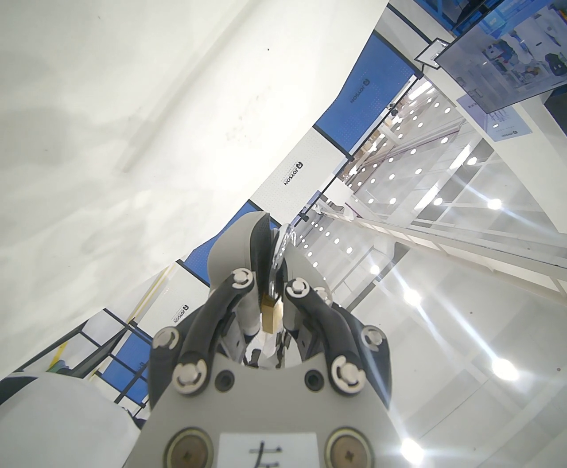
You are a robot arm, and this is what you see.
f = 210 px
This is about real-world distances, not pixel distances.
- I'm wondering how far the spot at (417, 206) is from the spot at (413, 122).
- roughly 10.5 ft
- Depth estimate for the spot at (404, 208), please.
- About 27.4 ft.
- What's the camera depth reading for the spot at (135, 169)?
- 0.4 ft from the camera.
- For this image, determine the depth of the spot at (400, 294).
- It's 27.3 ft away.
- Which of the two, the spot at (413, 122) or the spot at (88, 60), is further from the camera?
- the spot at (413, 122)
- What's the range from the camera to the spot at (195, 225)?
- The depth is 1.2 ft.
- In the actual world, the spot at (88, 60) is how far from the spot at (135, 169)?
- Roughly 0.2 ft in a straight line.
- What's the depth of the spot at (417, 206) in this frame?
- Depth: 26.8 ft.
